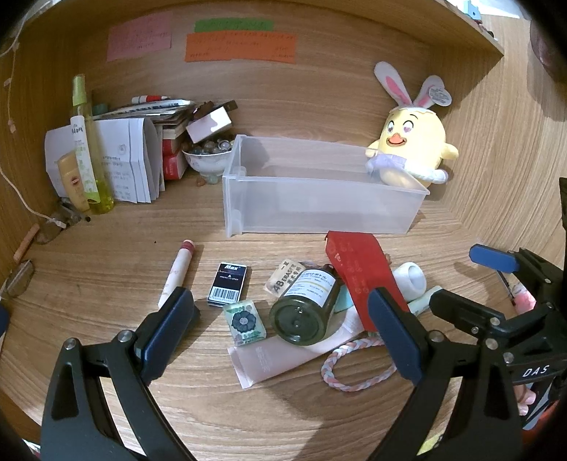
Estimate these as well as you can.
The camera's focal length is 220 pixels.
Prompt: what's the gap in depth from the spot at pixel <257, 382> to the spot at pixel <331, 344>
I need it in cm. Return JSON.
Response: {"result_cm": 2.0}

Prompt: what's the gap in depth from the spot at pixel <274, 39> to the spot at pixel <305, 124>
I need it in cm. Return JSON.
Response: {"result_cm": 11.9}

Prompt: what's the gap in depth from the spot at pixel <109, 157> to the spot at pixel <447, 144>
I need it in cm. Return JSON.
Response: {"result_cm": 4.7}

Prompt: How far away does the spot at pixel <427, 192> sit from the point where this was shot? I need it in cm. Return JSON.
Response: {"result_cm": 24.8}

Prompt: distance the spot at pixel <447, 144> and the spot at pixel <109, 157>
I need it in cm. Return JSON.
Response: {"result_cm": 54.6}

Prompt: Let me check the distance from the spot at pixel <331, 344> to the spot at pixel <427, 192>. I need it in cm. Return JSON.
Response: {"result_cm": 22.6}

